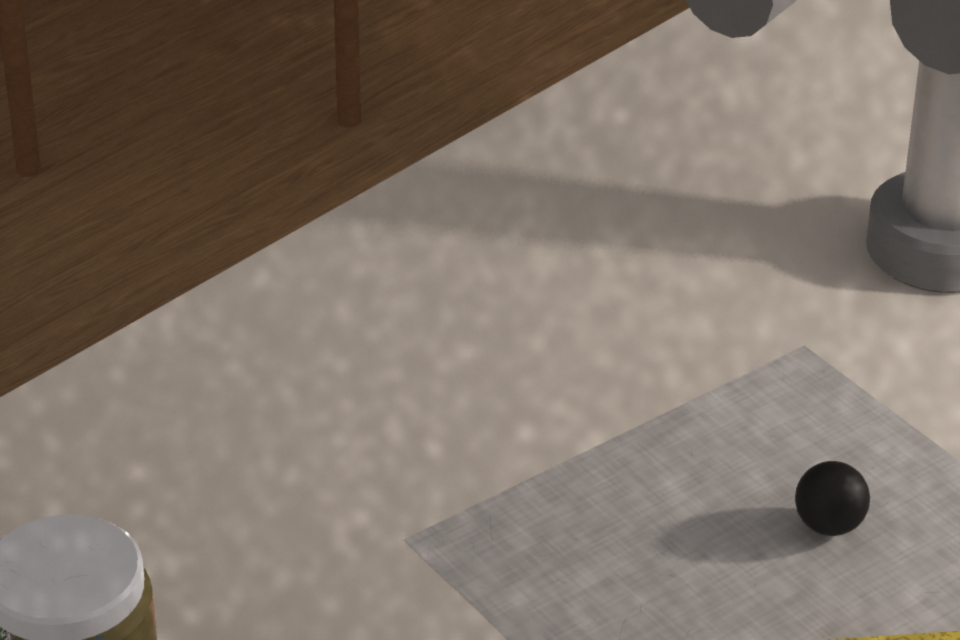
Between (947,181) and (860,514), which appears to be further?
(947,181)

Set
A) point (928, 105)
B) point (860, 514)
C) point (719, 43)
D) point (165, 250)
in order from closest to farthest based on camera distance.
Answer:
1. point (860, 514)
2. point (928, 105)
3. point (719, 43)
4. point (165, 250)

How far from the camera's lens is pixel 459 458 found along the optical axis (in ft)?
4.87

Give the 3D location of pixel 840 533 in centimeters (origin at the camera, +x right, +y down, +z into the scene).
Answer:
(19.1, 11.3, 142.1)

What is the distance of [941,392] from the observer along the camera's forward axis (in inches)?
60.32

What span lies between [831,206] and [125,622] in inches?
25.19

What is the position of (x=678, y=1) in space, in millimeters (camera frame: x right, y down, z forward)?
(251, -403, 3396)

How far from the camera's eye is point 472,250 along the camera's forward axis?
1639 millimetres

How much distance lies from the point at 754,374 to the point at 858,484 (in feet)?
0.48

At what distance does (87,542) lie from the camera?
4.015ft

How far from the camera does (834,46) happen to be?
1828 mm

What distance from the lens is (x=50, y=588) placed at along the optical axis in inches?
47.23

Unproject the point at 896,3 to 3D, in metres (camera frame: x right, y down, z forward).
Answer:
(0.236, -0.179, 1.519)

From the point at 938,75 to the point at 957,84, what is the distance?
12mm

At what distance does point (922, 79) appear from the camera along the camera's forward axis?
5.101 ft

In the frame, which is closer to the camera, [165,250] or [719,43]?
[719,43]

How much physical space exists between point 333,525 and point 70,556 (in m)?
0.25

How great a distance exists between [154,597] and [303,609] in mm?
78

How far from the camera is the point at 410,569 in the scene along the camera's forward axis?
1.41 meters

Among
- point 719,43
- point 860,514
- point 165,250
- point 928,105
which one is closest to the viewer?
point 860,514

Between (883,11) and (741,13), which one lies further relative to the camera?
(883,11)

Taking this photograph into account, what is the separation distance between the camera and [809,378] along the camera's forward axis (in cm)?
154.1

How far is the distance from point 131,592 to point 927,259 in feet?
1.95
